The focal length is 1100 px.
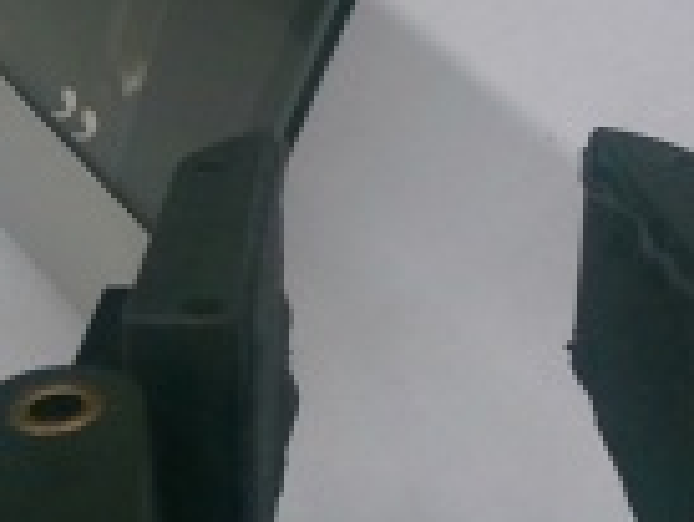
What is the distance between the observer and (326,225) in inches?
8.17

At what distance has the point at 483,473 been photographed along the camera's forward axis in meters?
0.186

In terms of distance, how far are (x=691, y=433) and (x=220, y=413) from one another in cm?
3.3

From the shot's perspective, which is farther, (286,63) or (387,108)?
(387,108)

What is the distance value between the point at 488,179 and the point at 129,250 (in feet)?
0.269

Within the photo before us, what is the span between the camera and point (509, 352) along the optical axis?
0.657 feet

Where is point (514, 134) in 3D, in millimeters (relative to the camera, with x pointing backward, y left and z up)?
(-230, -35, 27)

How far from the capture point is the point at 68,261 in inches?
7.23

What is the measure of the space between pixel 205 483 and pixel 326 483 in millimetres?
106

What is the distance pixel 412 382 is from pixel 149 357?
0.399ft

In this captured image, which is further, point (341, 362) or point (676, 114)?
point (676, 114)

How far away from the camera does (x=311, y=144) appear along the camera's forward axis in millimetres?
218

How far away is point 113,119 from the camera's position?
16.2 cm

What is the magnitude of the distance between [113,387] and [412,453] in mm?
119

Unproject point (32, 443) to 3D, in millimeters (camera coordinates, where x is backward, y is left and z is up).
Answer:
(-67, 19, -11)

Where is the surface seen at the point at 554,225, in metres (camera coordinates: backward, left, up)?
(-0.219, -0.041, 0.007)

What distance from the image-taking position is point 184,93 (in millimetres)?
148

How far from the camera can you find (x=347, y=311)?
7.79 inches

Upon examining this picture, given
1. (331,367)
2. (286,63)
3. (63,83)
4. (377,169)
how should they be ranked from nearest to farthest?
(286,63)
(63,83)
(331,367)
(377,169)

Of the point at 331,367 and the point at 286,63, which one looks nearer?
the point at 286,63

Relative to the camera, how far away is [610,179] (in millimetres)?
95

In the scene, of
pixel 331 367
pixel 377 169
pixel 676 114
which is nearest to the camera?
pixel 331 367

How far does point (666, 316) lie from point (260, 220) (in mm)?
32
